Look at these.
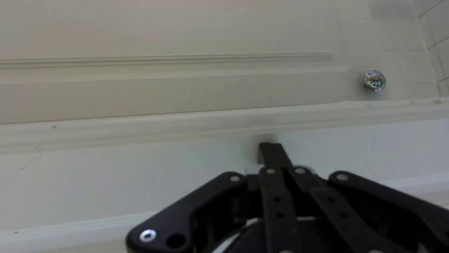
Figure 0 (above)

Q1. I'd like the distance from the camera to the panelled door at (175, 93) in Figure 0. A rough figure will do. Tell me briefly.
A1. Roughly 31 cm.

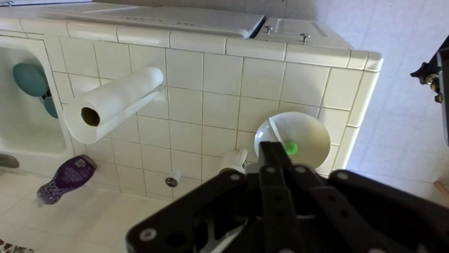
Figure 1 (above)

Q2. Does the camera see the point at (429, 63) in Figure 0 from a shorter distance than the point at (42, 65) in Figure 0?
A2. no

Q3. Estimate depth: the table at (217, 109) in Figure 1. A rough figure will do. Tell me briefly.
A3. Roughly 77 cm from the viewpoint.

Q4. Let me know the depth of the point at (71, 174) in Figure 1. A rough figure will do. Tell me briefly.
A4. Close to 90 cm.

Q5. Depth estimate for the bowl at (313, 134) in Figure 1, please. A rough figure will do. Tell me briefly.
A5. That's 73 cm.

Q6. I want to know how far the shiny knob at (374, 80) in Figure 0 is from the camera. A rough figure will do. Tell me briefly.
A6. That's 36 cm.

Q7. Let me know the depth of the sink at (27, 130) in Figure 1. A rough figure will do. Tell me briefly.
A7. About 116 cm from the camera.

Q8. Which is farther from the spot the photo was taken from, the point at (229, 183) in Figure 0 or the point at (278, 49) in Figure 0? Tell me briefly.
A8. The point at (278, 49) in Figure 0, it's more distant.

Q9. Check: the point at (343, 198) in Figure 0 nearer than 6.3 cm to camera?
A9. no

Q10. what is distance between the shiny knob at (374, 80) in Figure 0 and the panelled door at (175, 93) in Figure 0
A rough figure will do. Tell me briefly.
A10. It's about 27 cm.

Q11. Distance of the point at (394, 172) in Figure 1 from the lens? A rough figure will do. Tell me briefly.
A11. Roughly 186 cm from the viewpoint.

